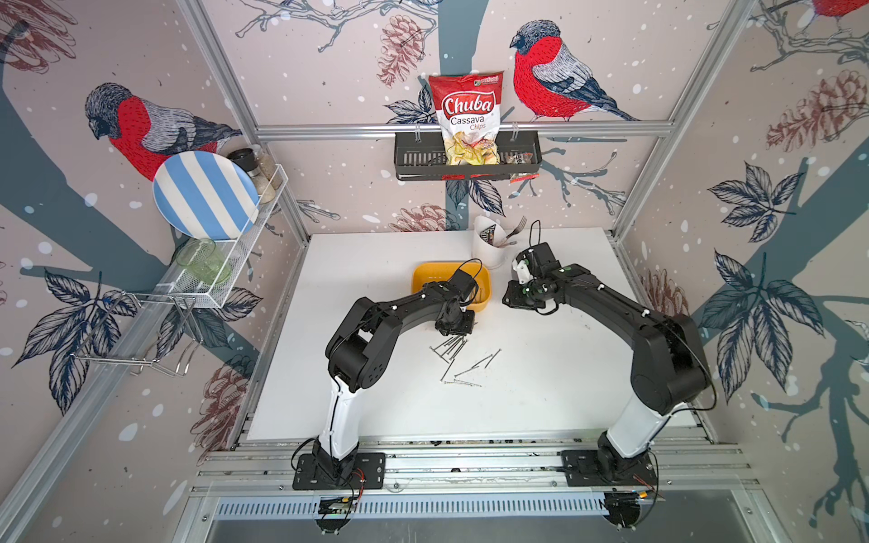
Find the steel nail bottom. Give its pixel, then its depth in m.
(445, 382), 0.885 m
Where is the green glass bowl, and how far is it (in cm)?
(201, 257), 72.0 cm
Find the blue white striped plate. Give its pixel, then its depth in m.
(202, 194), 0.733 m
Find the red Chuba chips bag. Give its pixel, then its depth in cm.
(469, 105), 81.5 cm
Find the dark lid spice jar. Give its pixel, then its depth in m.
(251, 159), 0.806 m
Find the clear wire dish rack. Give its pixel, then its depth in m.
(159, 329), 0.673 m
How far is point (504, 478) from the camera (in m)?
0.74
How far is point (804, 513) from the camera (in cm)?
64.7
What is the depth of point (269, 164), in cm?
88.3
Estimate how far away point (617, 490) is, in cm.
72.7
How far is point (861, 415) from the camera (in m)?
0.55
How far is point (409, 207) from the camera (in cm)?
120.6
